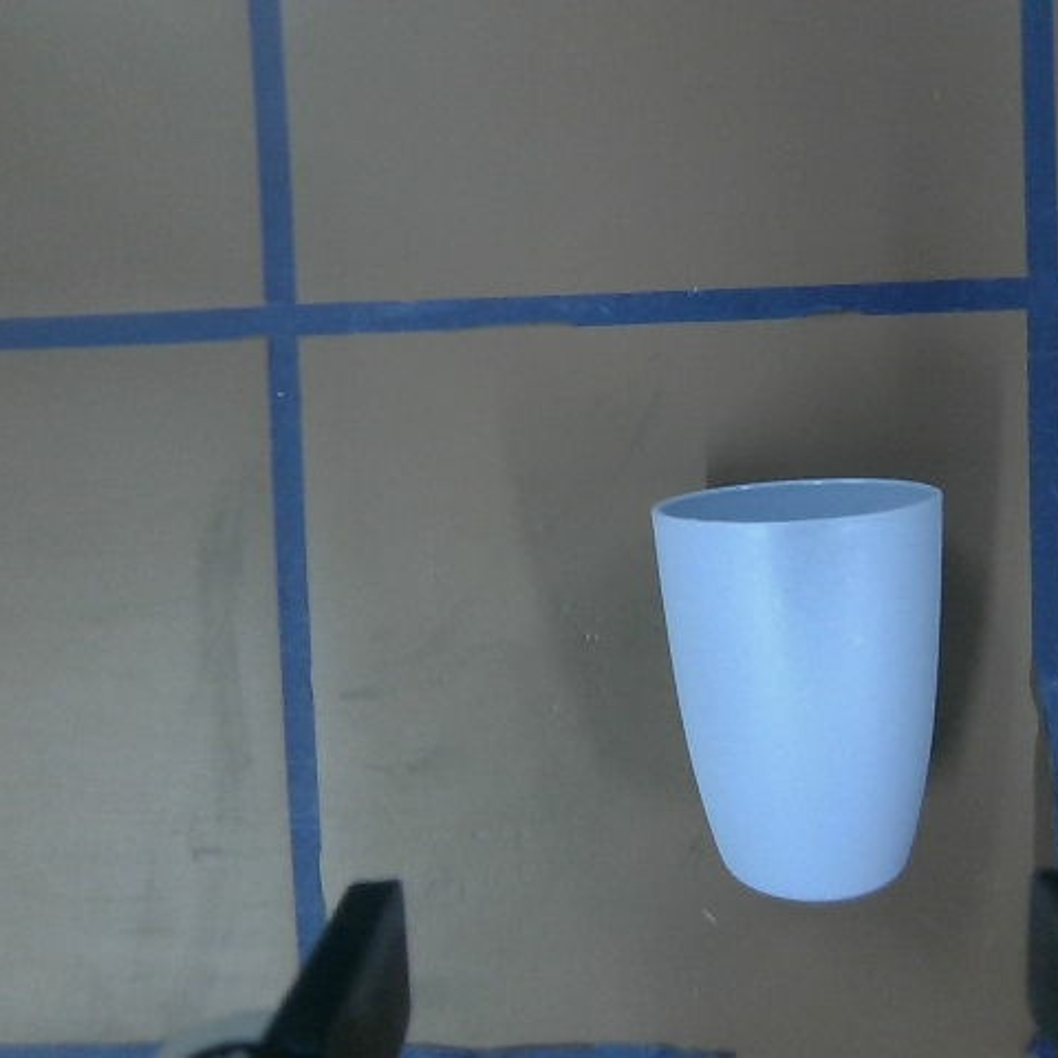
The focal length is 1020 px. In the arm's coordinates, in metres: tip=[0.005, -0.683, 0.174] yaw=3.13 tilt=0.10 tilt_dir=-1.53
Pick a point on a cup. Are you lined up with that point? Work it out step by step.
Cup: pixel (799, 585)
Where the gripper would land: (684, 736)
Gap right in the picture ≈ 0.027 m
Gap up in the picture ≈ 0.044 m
Picture right, in the arm's axes = (cos(yaw), sin(yaw)) = (cos(3.13), sin(3.13)) = (-1.000, 0.012)
Picture up, in the arm's axes = (-sin(yaw), cos(yaw)) = (-0.012, -1.000)
Move = gap right × picture right + gap up × picture up = 0.027 × (-1.000, 0.012) + 0.044 × (-0.012, -1.000) = (-0.028, -0.044) m
Goal = tip + move = (0.005, -0.683) + (-0.028, -0.044) = (-0.023, -0.727) m
Distance to move = √((-0.028)² + (-0.044)²) = 0.052 m
Lined up (within 0.02 m)? 0.052 ≥ 0.02, so no
